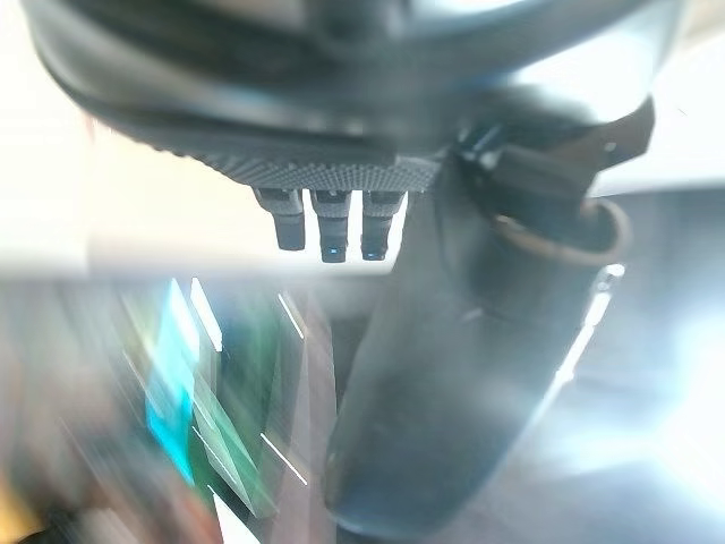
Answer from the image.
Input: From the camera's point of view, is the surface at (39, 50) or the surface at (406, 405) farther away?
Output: the surface at (406, 405)
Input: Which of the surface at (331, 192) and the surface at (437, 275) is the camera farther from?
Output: the surface at (331, 192)
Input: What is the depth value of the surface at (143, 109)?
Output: around 5.3 cm
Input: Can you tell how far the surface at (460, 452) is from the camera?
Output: around 7.4 cm
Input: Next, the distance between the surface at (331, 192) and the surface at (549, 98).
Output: around 6.1 cm
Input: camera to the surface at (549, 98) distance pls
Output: around 5.0 cm
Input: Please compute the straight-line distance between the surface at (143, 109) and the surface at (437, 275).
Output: around 5.6 cm
